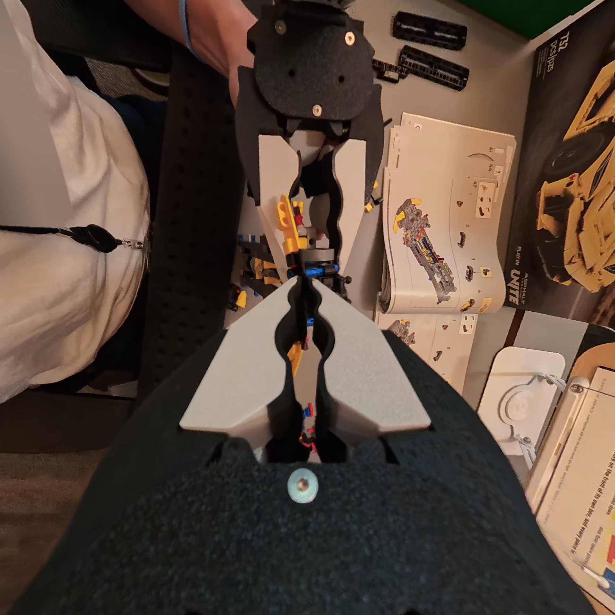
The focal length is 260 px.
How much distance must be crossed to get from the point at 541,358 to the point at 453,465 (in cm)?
61.1

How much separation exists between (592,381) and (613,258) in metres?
0.16

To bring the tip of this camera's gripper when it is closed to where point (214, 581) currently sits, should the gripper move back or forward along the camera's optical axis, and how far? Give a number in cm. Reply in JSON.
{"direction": "back", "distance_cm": 11.3}

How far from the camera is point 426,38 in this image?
34.4cm

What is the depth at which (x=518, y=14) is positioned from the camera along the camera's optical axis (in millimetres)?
343

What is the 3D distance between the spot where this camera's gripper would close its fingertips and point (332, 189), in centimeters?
7.6

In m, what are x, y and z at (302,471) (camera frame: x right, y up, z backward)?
(-0.001, -0.033, -0.052)

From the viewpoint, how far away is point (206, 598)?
0.123 feet

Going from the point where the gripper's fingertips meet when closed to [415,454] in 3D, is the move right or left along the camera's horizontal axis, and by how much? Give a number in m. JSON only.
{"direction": "right", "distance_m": 0.025}

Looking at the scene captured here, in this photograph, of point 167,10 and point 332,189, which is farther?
point 167,10

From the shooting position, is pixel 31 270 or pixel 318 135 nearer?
pixel 318 135

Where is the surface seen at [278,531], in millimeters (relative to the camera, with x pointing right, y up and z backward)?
(-5, -38, -44)

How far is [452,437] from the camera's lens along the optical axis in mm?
62

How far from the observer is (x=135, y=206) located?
0.34m

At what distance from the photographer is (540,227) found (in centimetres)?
38.6

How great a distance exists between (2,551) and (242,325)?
76.30 inches

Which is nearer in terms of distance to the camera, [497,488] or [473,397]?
[497,488]

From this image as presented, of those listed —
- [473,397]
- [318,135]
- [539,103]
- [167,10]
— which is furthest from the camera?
[473,397]

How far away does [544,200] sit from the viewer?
14.89 inches

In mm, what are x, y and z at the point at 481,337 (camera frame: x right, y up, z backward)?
(315, -54, -467)

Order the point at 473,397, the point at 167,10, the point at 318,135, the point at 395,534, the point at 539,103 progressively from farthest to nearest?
1. the point at 473,397
2. the point at 539,103
3. the point at 167,10
4. the point at 318,135
5. the point at 395,534

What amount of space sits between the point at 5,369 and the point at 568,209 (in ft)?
2.21

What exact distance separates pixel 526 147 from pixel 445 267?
0.23 m

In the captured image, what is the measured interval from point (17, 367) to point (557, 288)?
0.66m

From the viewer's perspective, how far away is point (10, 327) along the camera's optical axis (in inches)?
8.83

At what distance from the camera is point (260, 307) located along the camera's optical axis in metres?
0.11

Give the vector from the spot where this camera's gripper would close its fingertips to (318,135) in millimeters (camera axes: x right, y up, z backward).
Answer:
(8, 104, -27)
